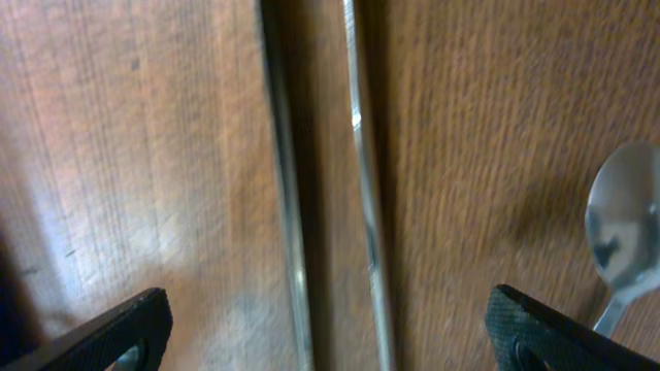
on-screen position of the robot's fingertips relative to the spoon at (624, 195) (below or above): below
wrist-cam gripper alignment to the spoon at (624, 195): right by 0.09 m / up by 0.03 m
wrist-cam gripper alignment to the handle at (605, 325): right by 0.10 m / down by 0.02 m
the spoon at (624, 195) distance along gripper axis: 0.02 m
